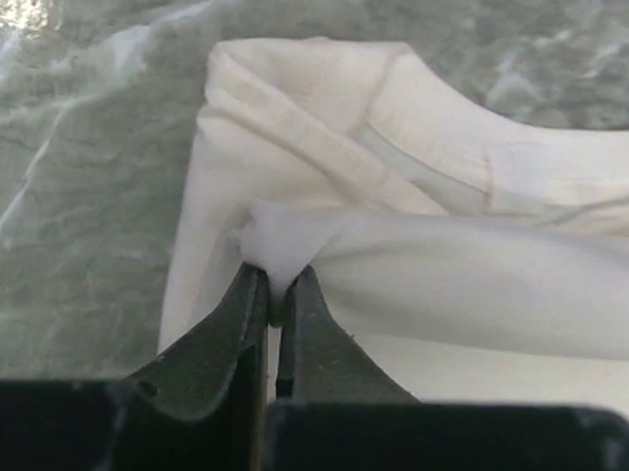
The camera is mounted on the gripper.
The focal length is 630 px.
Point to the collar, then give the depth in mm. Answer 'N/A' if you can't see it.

(434, 152), 217 millimetres

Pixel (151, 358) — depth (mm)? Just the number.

197

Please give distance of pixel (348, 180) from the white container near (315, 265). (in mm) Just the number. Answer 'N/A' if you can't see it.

N/A

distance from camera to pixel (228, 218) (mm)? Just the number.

189

